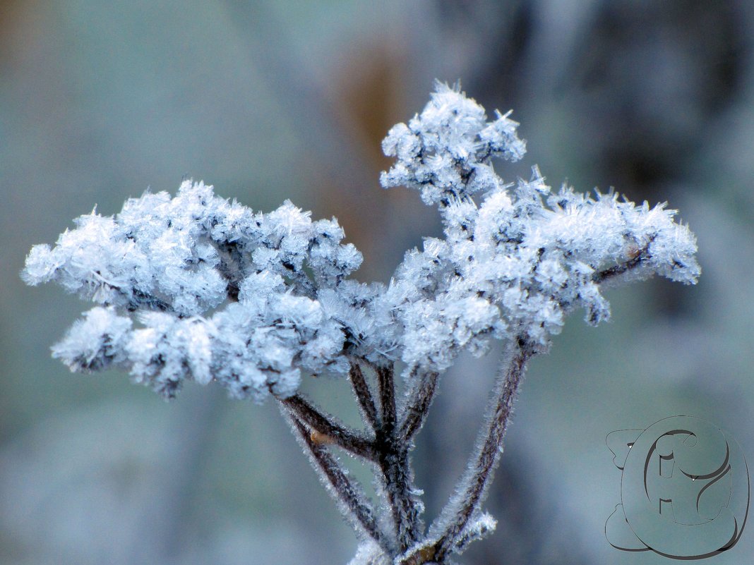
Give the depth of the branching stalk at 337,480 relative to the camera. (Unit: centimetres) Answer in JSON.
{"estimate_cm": 9.5}
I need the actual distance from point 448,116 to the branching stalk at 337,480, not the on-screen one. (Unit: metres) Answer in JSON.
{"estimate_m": 0.038}
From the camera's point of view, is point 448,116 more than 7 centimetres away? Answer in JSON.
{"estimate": true}
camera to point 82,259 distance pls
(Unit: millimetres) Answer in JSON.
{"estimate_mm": 85}
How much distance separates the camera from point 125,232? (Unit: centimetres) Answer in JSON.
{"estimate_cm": 8.9}
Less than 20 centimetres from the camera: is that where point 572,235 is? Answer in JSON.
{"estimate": true}
